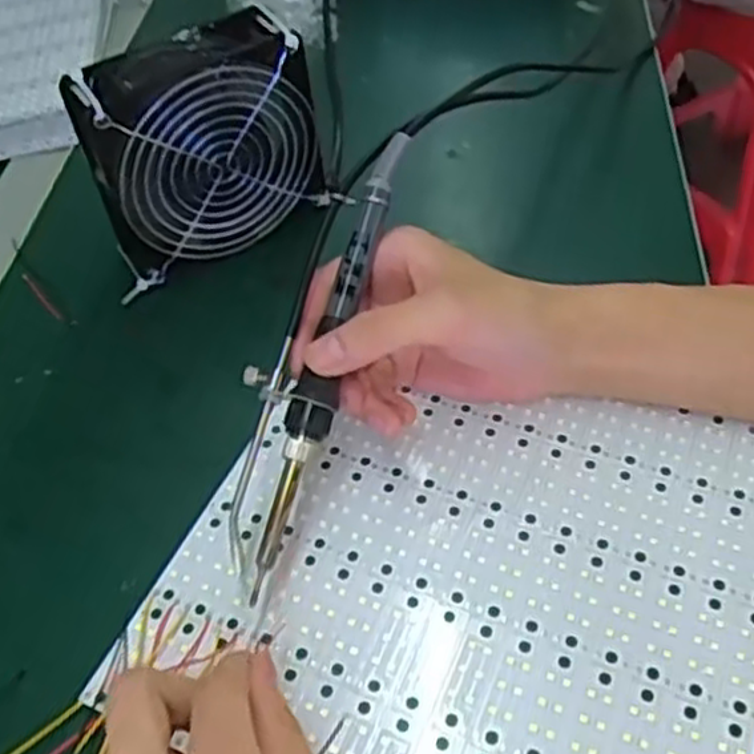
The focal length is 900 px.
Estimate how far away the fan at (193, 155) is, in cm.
48.9
